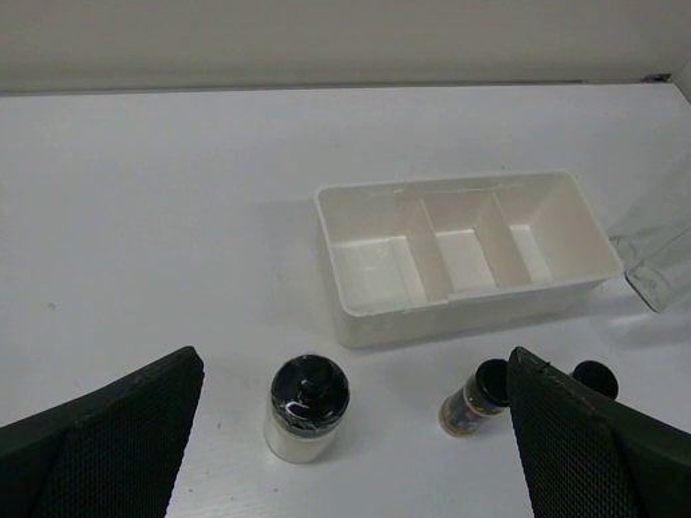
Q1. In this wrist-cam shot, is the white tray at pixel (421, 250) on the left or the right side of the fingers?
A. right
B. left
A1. A

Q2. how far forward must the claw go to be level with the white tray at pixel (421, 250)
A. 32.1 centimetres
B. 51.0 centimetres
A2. A

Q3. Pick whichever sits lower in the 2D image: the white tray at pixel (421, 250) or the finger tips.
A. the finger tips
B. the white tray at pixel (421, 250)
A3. A

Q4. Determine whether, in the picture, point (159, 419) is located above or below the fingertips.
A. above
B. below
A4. B

